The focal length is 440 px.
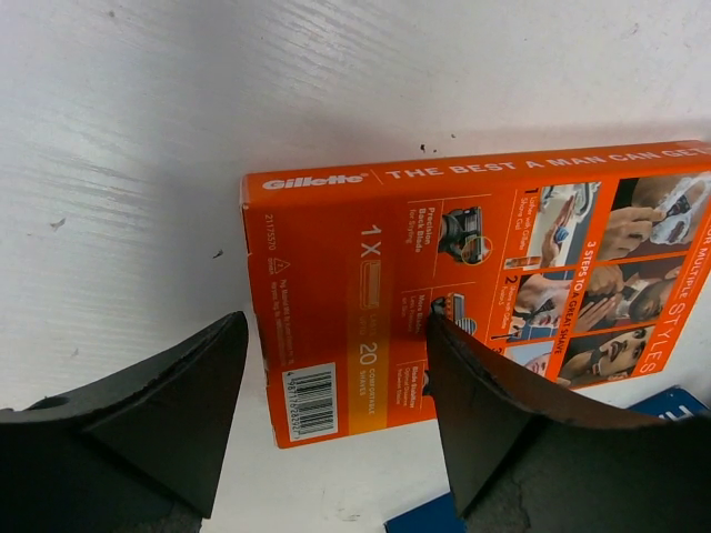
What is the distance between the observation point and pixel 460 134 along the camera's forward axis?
0.143m

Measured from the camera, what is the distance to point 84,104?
4.50 inches

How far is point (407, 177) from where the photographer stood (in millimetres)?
129

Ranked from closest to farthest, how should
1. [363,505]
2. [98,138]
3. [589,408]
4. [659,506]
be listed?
[659,506], [589,408], [98,138], [363,505]

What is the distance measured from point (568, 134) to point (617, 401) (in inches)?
6.58

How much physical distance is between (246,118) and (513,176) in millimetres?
81

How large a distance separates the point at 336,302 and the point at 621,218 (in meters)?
0.099

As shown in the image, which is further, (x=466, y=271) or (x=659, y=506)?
(x=466, y=271)

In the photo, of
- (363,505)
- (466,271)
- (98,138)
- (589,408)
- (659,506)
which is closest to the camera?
(659,506)

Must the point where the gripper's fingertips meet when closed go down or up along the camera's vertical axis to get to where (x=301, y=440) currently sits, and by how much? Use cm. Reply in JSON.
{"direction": "down", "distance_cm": 4.6}

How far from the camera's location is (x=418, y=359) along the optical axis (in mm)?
155

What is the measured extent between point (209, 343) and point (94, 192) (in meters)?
0.058

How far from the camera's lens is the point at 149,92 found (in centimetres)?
11.6

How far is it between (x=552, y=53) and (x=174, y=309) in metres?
0.149

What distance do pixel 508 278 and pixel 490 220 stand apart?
0.024 meters

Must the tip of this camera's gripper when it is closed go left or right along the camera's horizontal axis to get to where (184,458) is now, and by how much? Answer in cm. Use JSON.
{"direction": "left", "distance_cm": 3.2}

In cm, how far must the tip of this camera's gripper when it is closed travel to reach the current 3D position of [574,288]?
8.5

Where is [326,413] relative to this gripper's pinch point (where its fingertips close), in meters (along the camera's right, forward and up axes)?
(-0.005, 0.009, -0.034)

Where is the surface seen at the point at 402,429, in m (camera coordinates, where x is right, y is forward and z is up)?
(0.024, 0.211, -0.076)

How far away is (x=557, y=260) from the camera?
0.147 m

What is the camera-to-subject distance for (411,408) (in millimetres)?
168

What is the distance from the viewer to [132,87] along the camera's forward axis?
115 mm

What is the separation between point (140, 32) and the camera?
109 millimetres

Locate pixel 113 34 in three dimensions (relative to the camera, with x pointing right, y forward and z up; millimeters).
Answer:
(-60, 108, 59)

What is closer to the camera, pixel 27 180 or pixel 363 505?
pixel 27 180

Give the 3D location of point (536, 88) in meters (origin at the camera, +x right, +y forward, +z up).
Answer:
(0.059, 0.140, 0.059)

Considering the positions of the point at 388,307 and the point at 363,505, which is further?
the point at 363,505
